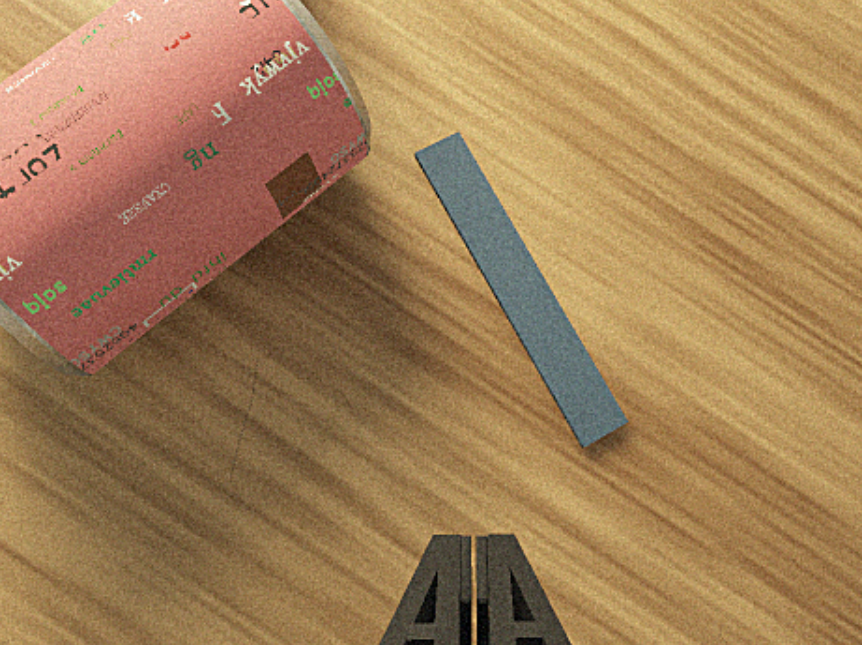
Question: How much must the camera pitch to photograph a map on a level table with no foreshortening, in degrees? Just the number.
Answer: 13

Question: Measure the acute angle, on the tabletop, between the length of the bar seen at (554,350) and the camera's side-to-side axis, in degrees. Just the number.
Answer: 61

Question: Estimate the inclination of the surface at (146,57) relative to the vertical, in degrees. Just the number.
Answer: 83

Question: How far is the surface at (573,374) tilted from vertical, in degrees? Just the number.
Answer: 90

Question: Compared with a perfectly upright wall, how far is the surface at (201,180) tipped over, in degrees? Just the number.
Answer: 47

